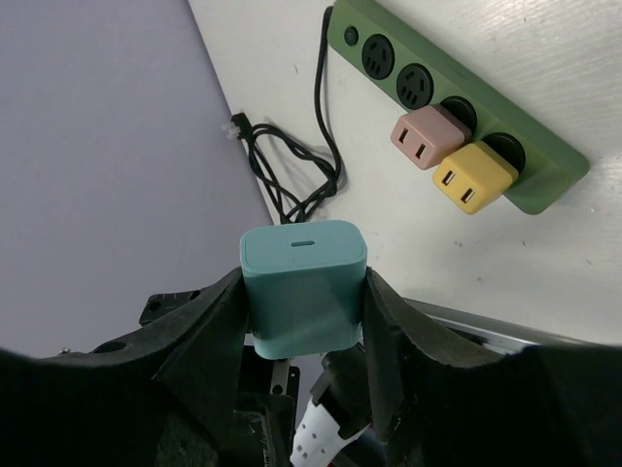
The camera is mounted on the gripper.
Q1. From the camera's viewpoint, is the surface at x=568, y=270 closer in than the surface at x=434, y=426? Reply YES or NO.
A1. NO

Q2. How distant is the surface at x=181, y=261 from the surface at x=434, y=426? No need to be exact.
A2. Approximately 611 millimetres

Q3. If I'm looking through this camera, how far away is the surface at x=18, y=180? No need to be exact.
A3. Approximately 502 millimetres

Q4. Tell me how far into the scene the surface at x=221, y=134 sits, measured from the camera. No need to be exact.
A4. Approximately 652 millimetres

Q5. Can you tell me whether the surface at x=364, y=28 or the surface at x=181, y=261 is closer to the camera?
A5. The surface at x=364, y=28

